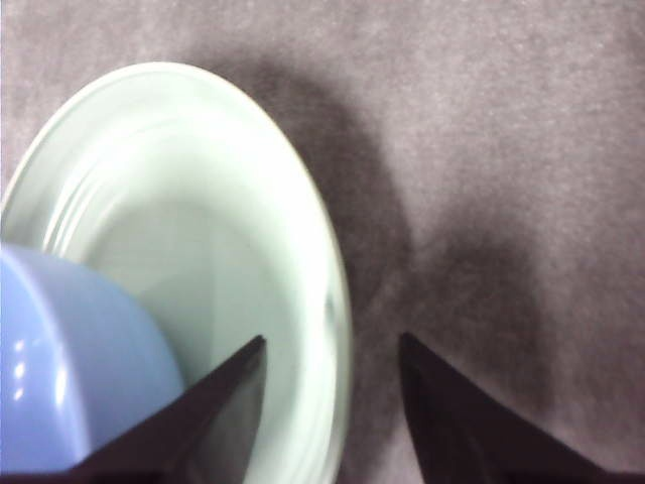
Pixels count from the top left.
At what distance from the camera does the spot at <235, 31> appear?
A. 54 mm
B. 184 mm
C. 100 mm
B
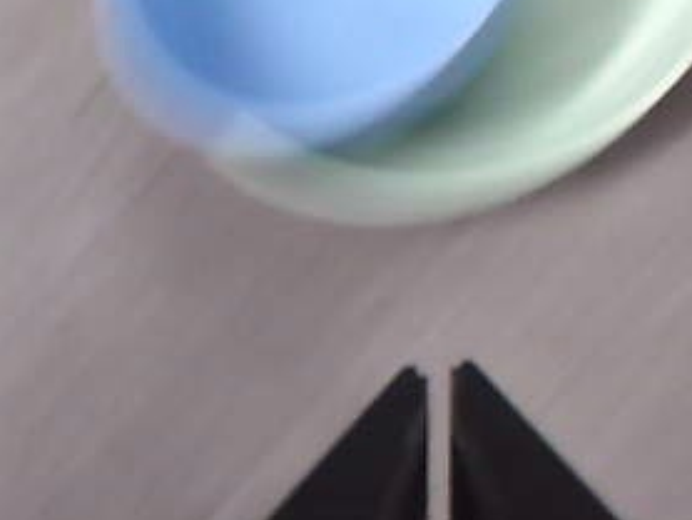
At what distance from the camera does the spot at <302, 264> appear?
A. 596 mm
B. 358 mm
B
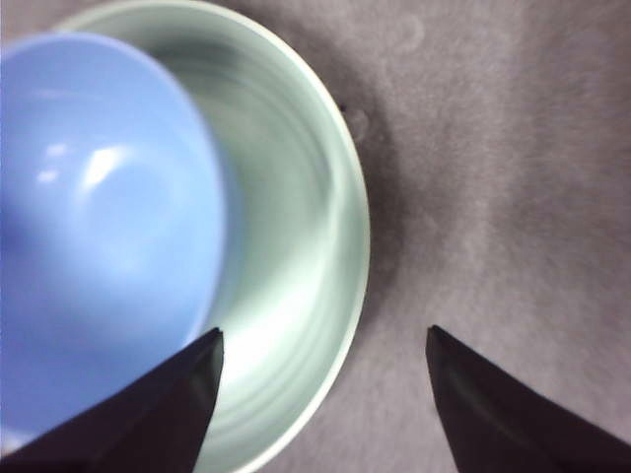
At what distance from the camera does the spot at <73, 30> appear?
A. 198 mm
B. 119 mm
A
